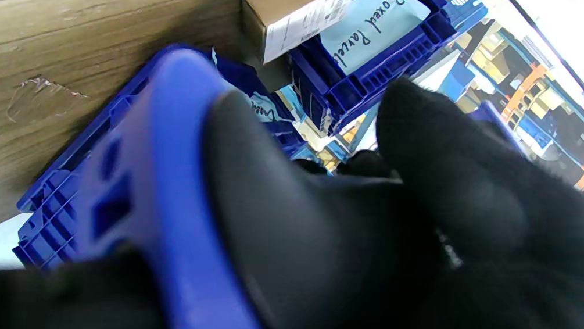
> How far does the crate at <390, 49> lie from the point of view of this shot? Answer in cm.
Its depth is about 42.0 cm.
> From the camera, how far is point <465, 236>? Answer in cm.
Somewhere near 6.3 cm.
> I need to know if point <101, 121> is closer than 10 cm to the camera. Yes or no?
No.
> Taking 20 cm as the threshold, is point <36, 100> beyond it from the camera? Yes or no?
Yes.
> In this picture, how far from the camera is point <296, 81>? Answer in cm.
It's about 47.6 cm away.
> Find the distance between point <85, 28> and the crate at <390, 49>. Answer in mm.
Estimated: 351 mm.
